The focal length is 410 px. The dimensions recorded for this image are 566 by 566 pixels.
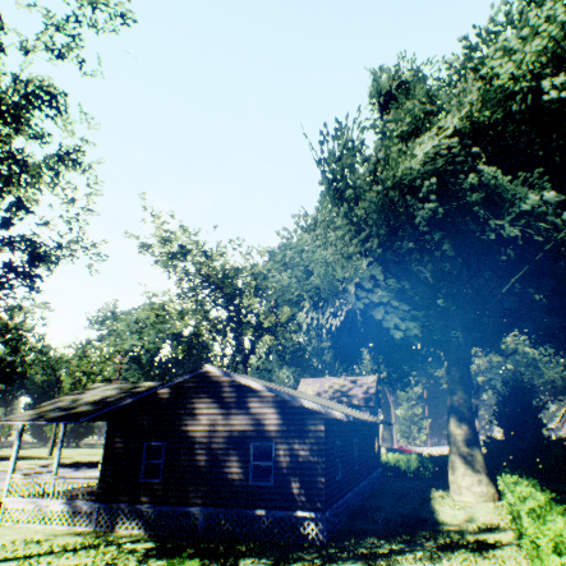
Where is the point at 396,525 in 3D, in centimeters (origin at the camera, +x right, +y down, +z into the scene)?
(511, 1074, 1756)

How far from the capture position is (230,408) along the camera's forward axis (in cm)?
1786

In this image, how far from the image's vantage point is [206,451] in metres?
17.6

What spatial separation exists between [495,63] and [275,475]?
17.9 meters

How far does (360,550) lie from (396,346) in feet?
45.7

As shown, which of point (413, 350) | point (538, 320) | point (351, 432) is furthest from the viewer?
point (413, 350)

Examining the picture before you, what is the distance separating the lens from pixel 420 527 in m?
17.2

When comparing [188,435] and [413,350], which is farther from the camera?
[413,350]

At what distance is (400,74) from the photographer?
937 inches

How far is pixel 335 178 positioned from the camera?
16903 mm

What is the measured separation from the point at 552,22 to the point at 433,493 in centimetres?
2251

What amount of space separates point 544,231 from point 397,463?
95.4 feet

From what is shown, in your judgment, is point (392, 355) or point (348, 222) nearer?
point (348, 222)

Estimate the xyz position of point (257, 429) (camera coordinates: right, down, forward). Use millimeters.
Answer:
(-961, 6116, 17160)

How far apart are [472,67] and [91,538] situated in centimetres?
2559

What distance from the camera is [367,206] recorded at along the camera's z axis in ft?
52.8

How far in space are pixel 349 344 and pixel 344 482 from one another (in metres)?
12.1

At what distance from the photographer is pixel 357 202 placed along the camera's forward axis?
54.2 feet

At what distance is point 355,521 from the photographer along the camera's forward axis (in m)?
18.5

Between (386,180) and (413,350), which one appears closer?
(386,180)

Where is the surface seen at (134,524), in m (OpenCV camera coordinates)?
(-6.06, 10.08, 17.70)

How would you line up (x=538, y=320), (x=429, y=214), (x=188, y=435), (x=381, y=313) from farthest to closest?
1. (x=381, y=313)
2. (x=188, y=435)
3. (x=538, y=320)
4. (x=429, y=214)

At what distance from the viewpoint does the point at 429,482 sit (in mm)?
31549
